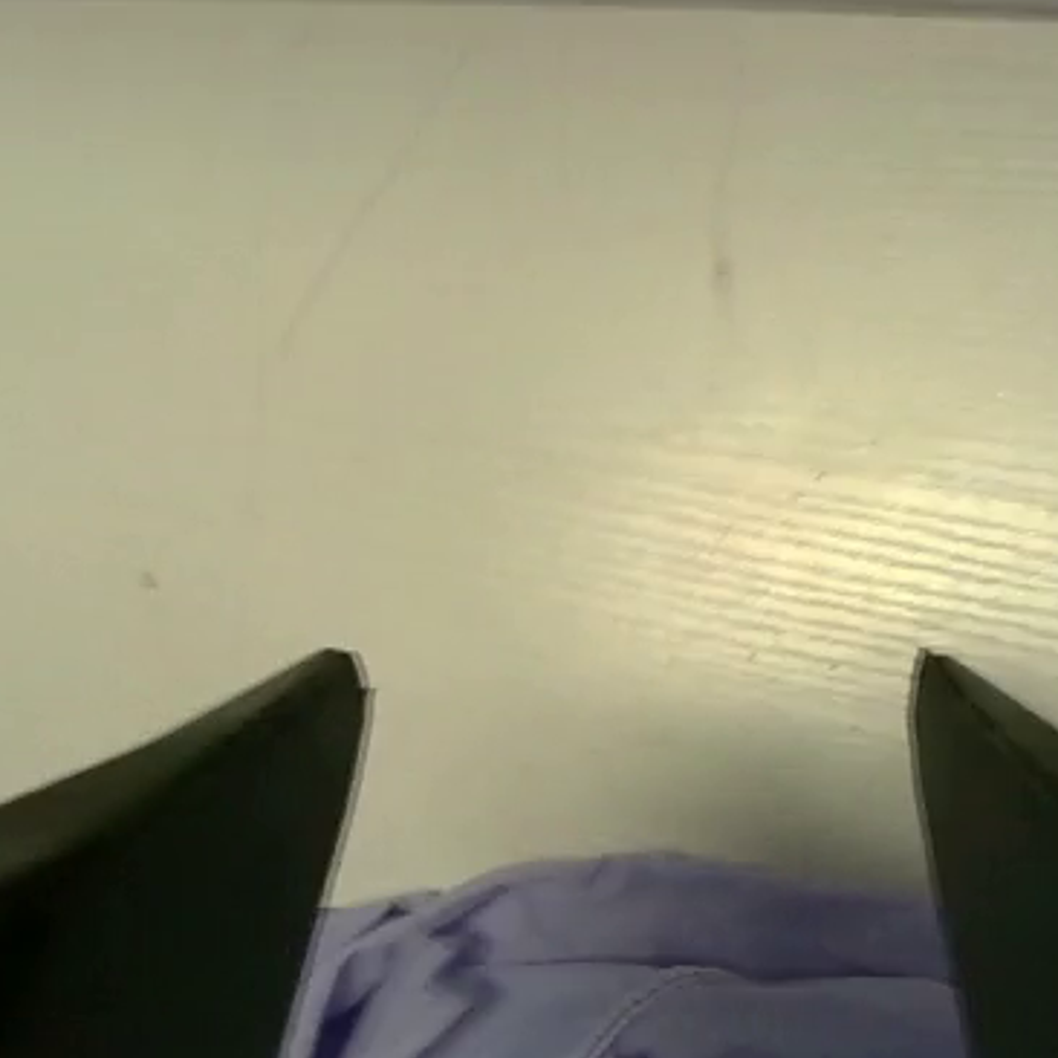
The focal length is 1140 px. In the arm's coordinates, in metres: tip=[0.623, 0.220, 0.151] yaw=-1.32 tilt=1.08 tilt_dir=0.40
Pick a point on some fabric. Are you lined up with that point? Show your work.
Fabric: at (620, 1042)
Going straight down, the gripper lands at: (788, 712)
Gap right in the picture ≈ -0.033 m
Gap up in the picture ≈ -0.069 m
Picture right, in the arm's axes = (cos(yaw), sin(yaw)) = (cos(-1.32), sin(-1.32)) = (0.248, -0.969)
Picture up, in the arm's axes = (-sin(yaw), cos(yaw)) = (0.969, 0.248)
Move = gap right × picture right + gap up × picture up = -0.033 × (0.248, -0.969) + (-0.069) × (0.969, 0.248) = (-0.075, 0.015) m
New position = tip + move = (0.623, 0.220) + (-0.075, 0.015) = (0.548, 0.235) m
Distance to move = √((-0.075)² + 0.015²) = 0.076 m
Lined up (within 0.02 m)? 0.076 ≥ 0.02, so no
